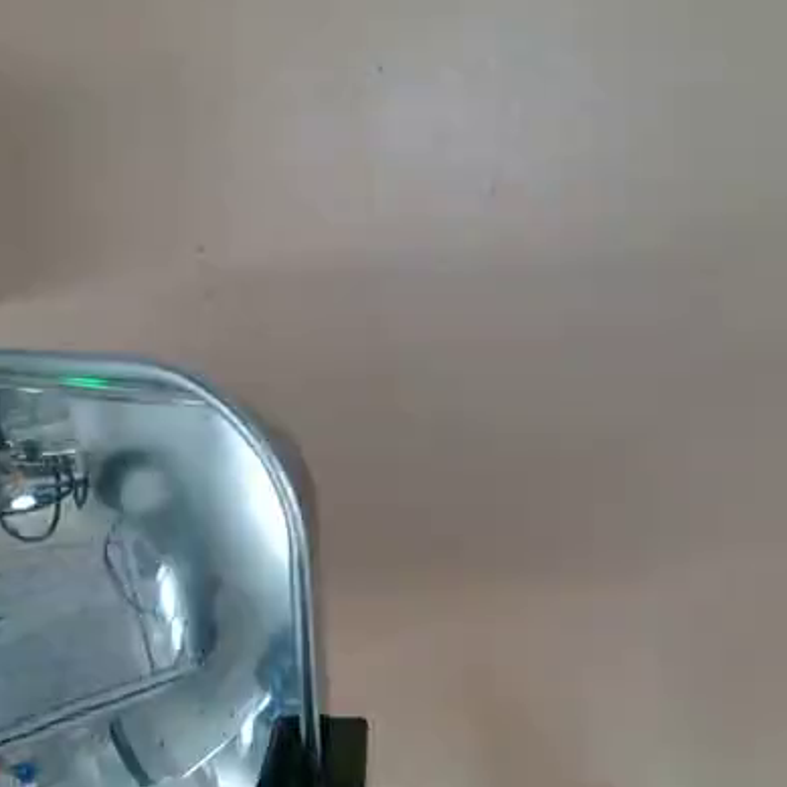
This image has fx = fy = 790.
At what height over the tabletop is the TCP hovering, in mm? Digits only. 386
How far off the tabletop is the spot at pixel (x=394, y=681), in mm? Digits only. 0
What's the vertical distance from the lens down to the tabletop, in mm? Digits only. 519
